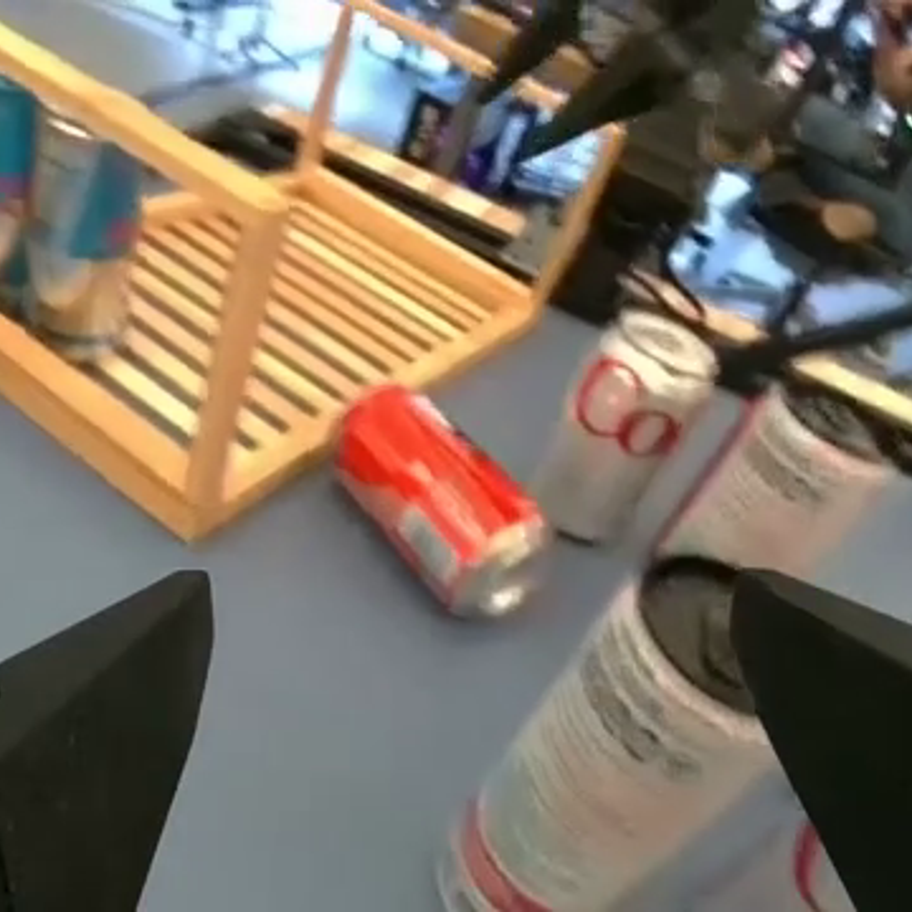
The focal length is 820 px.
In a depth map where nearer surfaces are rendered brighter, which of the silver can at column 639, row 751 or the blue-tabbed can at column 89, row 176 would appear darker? the blue-tabbed can
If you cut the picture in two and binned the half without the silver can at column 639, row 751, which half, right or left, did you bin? left
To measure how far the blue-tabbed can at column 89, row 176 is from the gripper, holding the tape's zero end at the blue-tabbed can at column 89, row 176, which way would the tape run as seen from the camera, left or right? right
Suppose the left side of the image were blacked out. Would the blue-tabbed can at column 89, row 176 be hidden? yes
